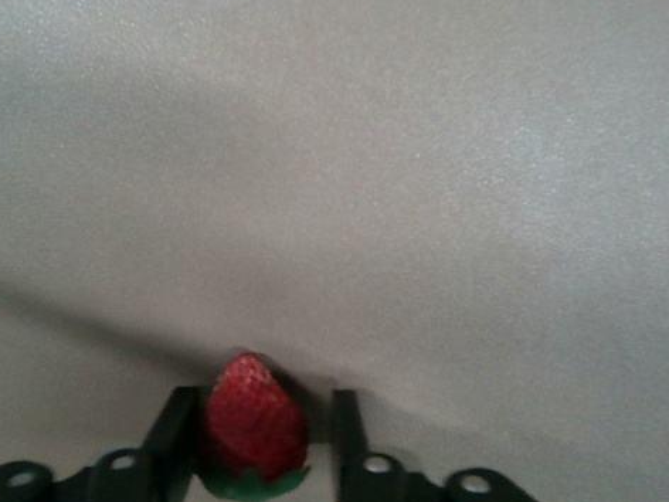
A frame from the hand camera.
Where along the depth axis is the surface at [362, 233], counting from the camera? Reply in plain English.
The depth is 0.151 m.
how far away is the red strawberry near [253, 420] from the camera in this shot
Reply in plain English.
About 0.140 m.
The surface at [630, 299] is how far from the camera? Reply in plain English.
It's roughly 0.159 m from the lens.
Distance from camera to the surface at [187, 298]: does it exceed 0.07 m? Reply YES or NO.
YES.
